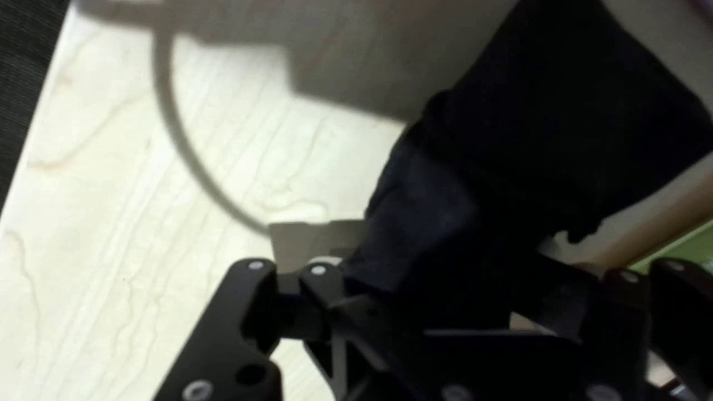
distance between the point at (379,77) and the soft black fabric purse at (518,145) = 46 mm.
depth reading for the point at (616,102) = 110 mm.
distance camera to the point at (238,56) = 119 mm.
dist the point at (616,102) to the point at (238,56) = 106 mm.
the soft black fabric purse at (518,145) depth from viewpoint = 113 mm.
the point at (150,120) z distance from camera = 125 mm.
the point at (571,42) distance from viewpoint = 111 mm.
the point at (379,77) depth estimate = 127 mm.
